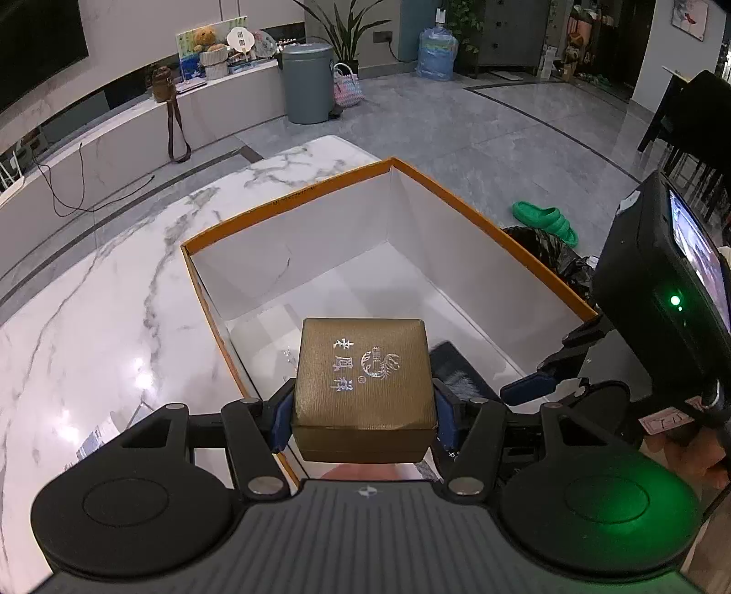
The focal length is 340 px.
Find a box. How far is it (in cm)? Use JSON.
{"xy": [364, 392], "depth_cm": 12.8}
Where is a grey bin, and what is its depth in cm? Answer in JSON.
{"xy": [308, 62], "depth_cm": 126.4}
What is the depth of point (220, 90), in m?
1.285
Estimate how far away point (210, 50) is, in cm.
117.8
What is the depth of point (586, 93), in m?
2.525
